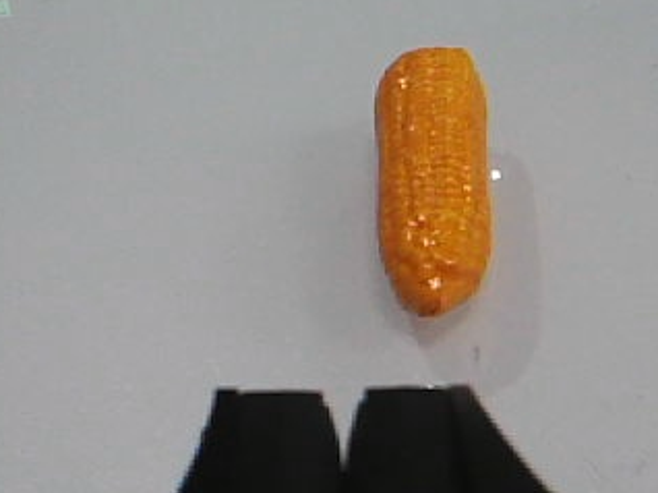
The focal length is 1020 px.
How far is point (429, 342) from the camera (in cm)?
33.6
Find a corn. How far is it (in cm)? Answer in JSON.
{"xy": [433, 204], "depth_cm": 33.5}
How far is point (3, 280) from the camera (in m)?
0.41
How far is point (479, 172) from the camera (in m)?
0.35
